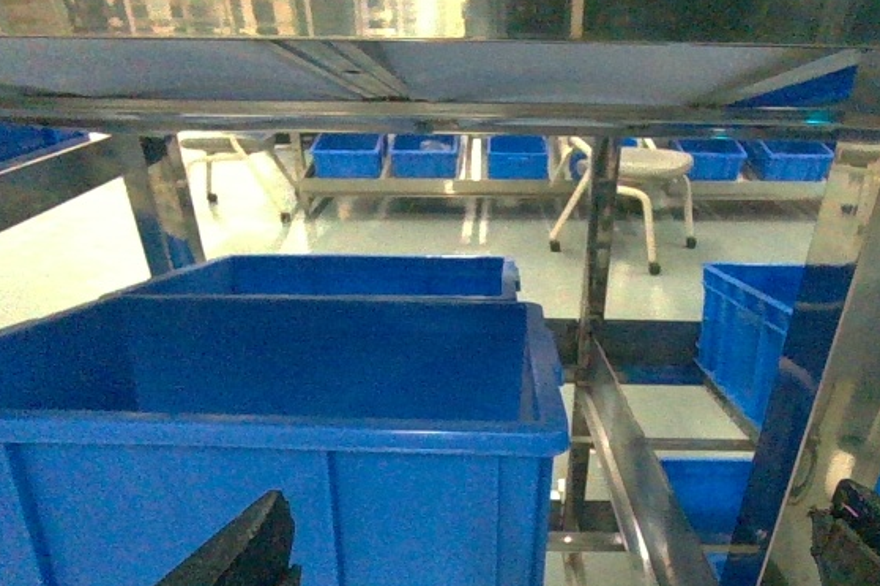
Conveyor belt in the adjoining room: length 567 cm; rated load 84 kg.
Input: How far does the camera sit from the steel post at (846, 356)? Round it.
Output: 0.24 meters
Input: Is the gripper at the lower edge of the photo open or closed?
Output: The gripper is open.
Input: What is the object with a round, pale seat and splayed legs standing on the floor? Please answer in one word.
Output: Stool
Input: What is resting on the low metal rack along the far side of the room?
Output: A row of blue bins is resting on the low metal rack.
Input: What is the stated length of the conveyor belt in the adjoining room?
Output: The stated length of the conveyor belt is 567 cm.
